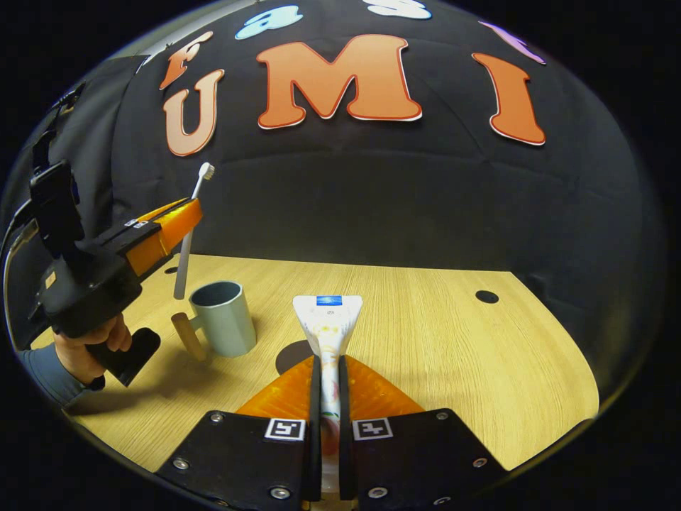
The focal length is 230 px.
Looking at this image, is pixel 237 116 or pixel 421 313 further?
pixel 237 116

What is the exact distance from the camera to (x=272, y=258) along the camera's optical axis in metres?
0.607

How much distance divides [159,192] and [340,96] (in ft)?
2.269

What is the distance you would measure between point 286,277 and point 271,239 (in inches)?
5.57

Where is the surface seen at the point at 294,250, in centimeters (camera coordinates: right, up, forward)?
(-11.6, 1.4, 57.5)

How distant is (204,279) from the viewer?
488 millimetres

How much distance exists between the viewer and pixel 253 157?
18.62 inches

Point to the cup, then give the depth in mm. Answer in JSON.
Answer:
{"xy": [220, 318], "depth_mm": 232}

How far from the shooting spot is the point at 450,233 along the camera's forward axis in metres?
0.458

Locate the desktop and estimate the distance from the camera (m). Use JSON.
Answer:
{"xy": [437, 334], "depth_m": 0.295}

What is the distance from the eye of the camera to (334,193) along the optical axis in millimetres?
479

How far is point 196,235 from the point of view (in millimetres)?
637

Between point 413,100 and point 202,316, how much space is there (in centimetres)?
53.8

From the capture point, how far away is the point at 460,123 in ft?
1.076

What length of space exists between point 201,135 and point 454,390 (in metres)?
0.808

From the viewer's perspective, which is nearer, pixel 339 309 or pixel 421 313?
pixel 339 309

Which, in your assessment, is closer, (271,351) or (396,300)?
(271,351)

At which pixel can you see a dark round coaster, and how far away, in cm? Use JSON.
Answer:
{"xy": [293, 355], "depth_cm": 26.8}

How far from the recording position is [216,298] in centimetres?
28.3

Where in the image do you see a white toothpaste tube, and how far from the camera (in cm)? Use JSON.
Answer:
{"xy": [328, 323], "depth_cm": 14.2}

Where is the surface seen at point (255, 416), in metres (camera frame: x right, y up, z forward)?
(-0.032, -0.070, 0.062)

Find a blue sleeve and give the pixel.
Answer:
[49, 372]

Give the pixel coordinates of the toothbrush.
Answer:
(184, 266)
